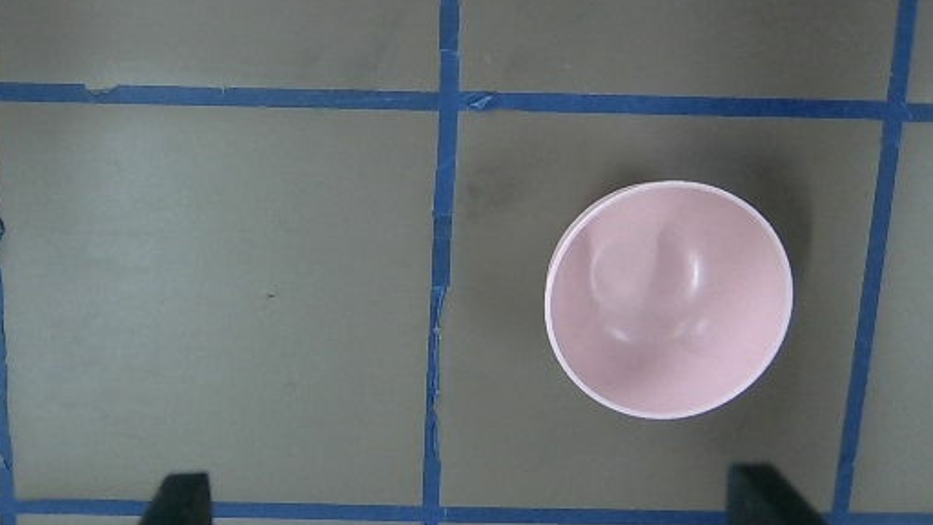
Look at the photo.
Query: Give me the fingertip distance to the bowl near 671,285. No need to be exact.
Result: The gap is 0.33 m.
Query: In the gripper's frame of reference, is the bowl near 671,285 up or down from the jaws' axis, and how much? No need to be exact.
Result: It's 0.03 m down in the gripper's frame.
